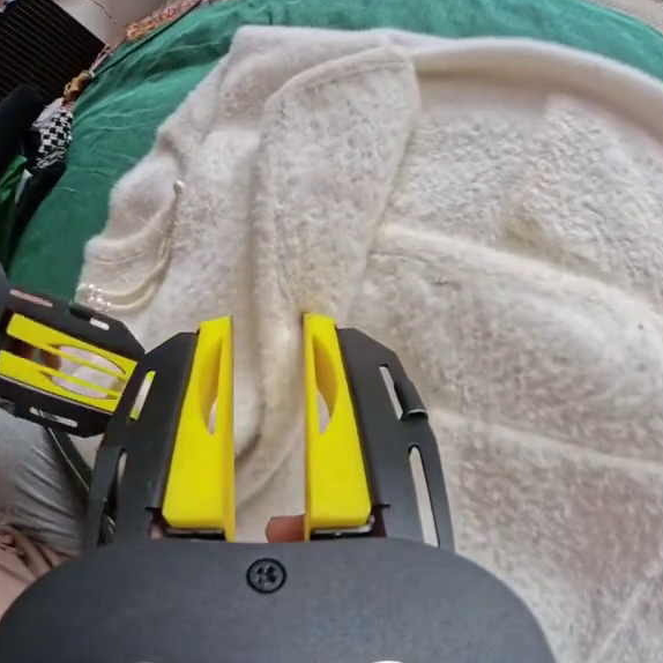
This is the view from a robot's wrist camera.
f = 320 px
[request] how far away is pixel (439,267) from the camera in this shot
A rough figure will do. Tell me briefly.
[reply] About 20 cm.
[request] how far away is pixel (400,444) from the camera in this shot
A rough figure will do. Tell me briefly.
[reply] About 8 cm.
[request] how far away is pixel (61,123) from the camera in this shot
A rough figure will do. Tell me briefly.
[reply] About 50 cm.
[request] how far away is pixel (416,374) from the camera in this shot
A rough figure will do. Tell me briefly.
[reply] About 20 cm.
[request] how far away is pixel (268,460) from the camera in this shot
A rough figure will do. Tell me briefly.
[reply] About 19 cm.
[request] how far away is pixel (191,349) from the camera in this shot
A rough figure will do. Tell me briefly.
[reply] About 10 cm.
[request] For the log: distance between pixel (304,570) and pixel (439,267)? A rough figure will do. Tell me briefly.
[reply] 19 cm
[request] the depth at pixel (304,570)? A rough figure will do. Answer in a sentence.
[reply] It's roughly 5 cm from the lens.
